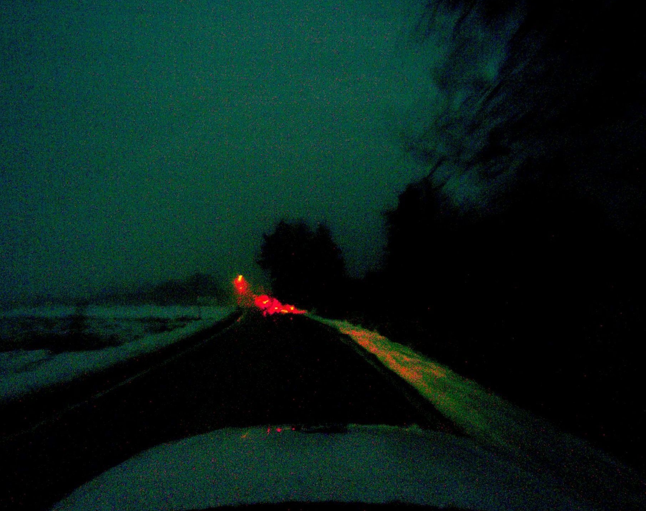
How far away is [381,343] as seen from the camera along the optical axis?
1001cm

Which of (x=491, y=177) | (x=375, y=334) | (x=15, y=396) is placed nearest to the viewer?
(x=491, y=177)

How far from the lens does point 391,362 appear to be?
7351 mm

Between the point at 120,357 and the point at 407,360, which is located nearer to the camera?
the point at 407,360

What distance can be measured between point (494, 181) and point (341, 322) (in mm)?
15736

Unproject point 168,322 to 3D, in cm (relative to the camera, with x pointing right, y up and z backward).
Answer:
(-892, -391, -1970)

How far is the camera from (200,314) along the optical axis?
22.8 metres

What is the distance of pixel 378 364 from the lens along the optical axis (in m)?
7.20

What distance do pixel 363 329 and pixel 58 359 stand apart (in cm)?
1010

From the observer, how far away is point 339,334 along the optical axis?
43.7 ft

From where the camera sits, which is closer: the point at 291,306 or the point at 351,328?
the point at 351,328

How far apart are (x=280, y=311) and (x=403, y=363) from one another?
22.0m

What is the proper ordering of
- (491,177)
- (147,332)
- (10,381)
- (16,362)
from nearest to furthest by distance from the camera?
(491,177) → (10,381) → (16,362) → (147,332)

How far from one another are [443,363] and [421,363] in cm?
46

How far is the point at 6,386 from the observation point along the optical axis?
18.0 ft

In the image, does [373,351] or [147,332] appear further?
[147,332]

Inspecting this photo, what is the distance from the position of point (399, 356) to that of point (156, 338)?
9.29m

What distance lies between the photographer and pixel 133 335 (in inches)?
494

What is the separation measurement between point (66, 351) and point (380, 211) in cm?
1129

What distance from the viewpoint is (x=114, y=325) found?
17807 millimetres

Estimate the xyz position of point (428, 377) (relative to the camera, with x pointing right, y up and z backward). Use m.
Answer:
(1.89, -2.13, -5.94)

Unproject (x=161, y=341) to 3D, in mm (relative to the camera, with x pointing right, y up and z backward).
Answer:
(-5421, -2906, -11358)

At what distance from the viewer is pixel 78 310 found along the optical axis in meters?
9.80
